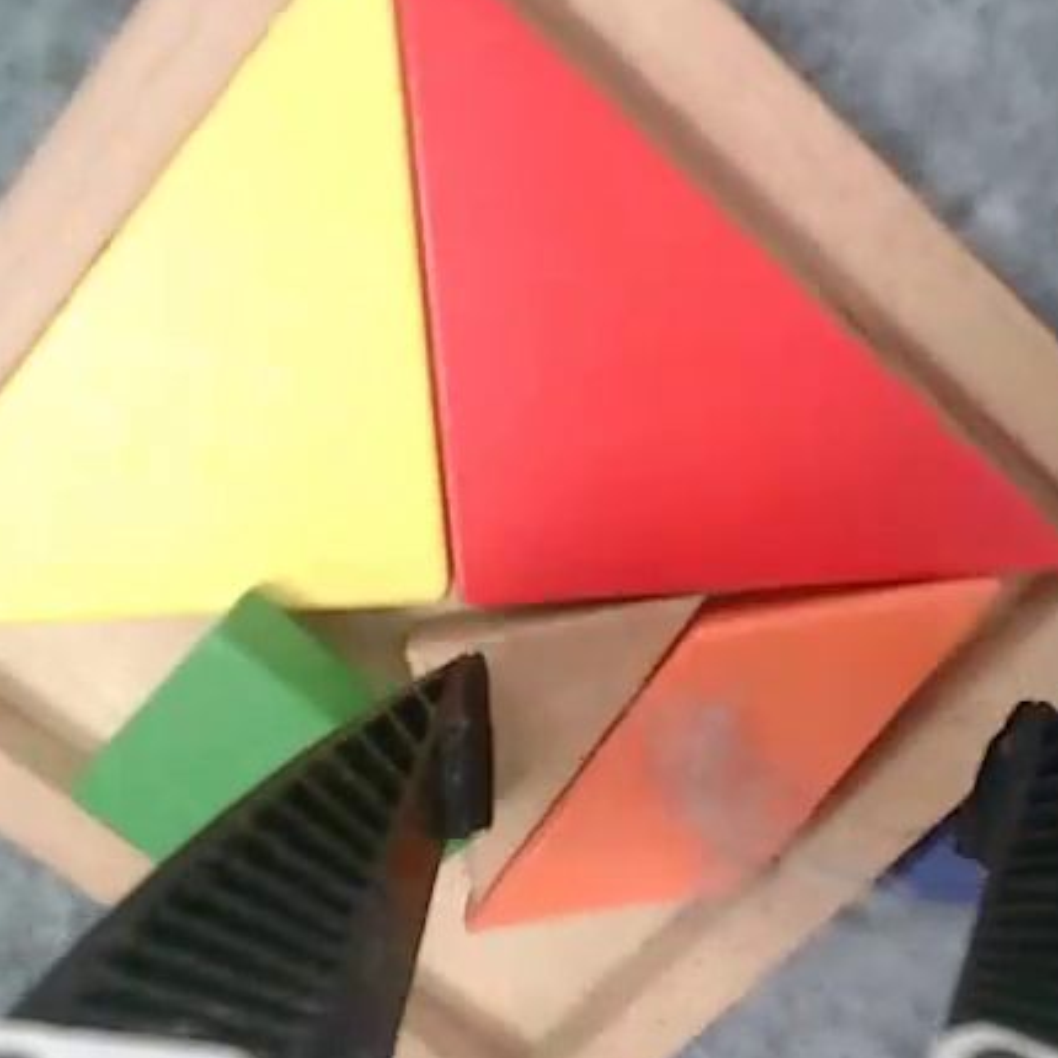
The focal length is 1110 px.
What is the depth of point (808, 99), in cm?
10.7
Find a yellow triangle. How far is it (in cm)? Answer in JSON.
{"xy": [212, 431], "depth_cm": 11.7}
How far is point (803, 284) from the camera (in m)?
0.11
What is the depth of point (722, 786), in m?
0.13
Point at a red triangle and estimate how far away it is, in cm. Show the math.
Position in the image: (668, 424)
Opposite edges: (453, 542), (745, 236)
Size in the image = sqrt((745 - 453)^2 + (542 - 236)^2) = 423 px
True size: about 4.4 cm
Distance from the camera = focal length * true size / size in the image = 1110 * 4.4 / 423 = 11.5 cm
